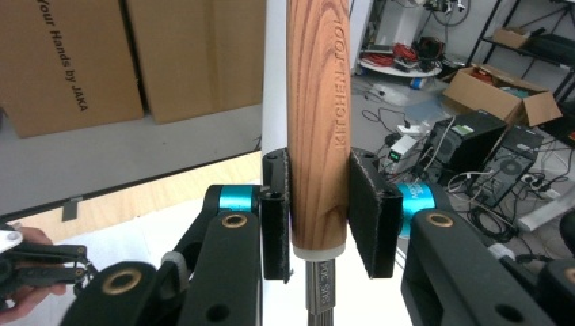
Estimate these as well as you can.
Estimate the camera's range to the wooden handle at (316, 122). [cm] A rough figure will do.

Close to 9 cm.

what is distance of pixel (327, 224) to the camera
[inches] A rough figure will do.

4 in from the camera.

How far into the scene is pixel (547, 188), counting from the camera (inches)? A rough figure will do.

Its depth is about 66 in.

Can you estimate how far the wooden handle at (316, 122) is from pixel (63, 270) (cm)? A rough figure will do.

Estimated: 30 cm.

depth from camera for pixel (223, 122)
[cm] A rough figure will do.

It's about 190 cm away.

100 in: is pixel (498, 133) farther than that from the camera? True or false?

false

